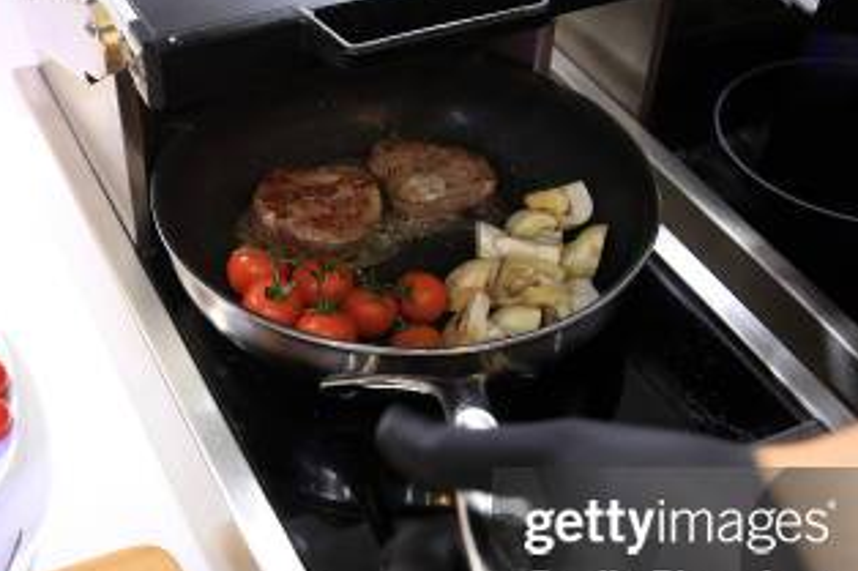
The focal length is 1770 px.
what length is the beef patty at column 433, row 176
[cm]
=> 8 centimeters or so.
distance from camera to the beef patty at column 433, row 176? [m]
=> Close to 1.07 meters.
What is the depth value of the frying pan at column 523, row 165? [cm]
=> Roughly 110 centimeters.
